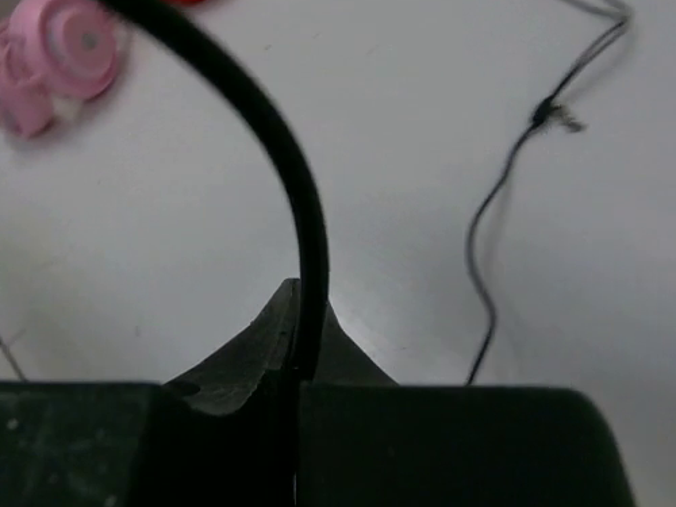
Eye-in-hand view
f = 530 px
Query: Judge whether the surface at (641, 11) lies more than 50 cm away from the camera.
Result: No.
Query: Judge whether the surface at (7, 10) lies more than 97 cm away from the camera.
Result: No.
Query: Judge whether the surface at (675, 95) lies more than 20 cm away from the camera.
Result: Yes.
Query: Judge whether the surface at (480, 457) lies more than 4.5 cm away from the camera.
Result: No.
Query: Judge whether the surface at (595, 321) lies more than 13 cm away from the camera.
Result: Yes.
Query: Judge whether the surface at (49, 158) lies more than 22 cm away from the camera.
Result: Yes.
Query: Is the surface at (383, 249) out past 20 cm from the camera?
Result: Yes.
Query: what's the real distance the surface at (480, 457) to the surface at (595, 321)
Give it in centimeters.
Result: 29.6
